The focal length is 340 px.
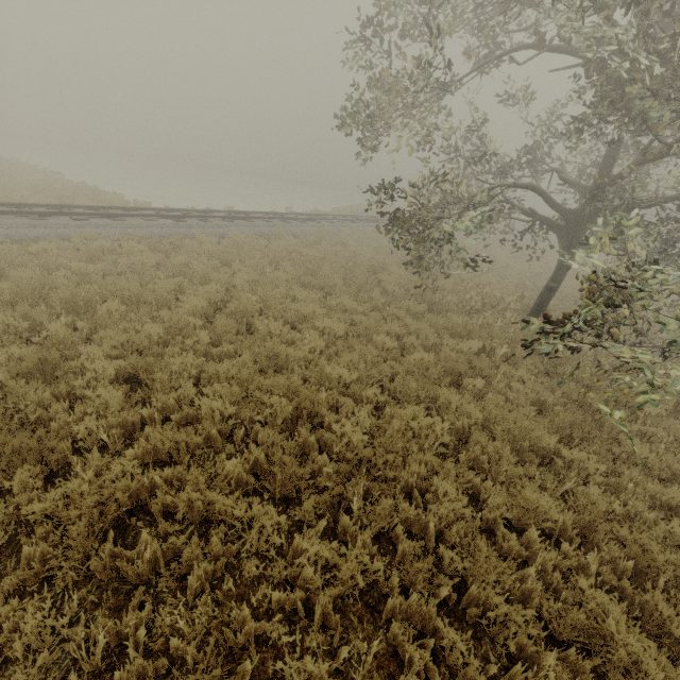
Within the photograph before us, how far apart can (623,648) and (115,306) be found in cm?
896

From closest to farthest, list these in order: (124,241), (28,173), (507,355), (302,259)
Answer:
(507,355) < (124,241) < (302,259) < (28,173)

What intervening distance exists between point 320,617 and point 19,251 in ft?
40.2

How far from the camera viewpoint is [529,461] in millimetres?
5469

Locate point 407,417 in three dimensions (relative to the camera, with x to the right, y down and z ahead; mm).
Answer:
(1079, 1232, 5438)

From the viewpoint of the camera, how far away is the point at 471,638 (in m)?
3.25

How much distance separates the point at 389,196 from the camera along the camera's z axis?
352 inches

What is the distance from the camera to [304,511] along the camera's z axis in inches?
161

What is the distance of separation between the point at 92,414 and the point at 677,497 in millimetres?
8200

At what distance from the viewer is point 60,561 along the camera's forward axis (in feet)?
10.6

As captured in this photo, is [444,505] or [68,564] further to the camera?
[444,505]

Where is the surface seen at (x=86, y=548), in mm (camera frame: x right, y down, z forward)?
(-2438, 2009, 3271)

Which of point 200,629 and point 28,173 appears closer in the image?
point 200,629

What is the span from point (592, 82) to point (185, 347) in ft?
35.0

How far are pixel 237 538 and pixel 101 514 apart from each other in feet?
4.59

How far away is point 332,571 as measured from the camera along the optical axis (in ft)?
11.2

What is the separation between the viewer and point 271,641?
2.98m

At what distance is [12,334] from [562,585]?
902 cm

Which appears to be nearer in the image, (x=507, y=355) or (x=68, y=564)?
(x=68, y=564)

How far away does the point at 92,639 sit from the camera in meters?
2.78

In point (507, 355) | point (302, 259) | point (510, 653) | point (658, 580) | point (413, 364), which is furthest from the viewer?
point (302, 259)

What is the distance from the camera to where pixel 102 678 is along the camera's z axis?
2.64 m

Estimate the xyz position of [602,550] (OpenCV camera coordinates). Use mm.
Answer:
(3124, 2505, 4039)
